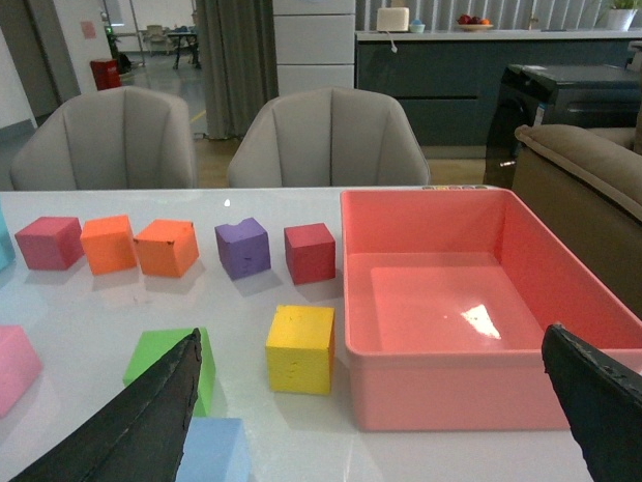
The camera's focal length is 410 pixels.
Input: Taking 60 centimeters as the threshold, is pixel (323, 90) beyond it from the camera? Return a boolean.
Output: true
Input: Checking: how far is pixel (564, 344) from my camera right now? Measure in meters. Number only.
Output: 0.090
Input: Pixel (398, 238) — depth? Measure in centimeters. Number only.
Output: 62.8
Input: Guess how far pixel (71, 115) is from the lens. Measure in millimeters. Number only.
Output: 1047
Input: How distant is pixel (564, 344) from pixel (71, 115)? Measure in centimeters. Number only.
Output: 122.8
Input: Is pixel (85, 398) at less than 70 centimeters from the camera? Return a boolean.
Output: true
